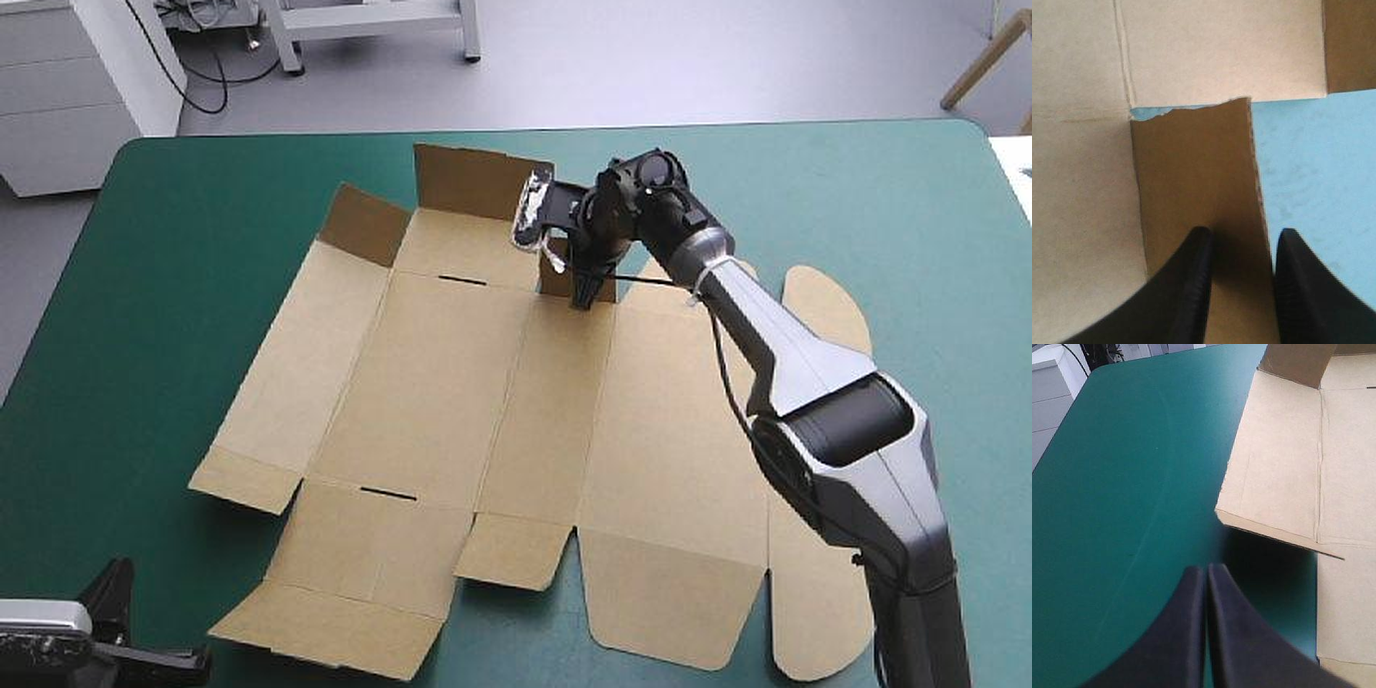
(1) For a straight-on approach to the box at pixel (1063, 180), what lateral and vertical repositioning does the gripper need first? Use a full sentence.
Solution: For a straight-on approach to the box at pixel (1063, 180), shift the end effector 7.2 cm left and 1.0 cm up.
(2) how far in front of the tool tip is the box at pixel (1063, 180), along the approach
Use a full sentence.
Solution: In the gripper's forward direction, the gap from the tips to the box at pixel (1063, 180) measures 3.7 cm.
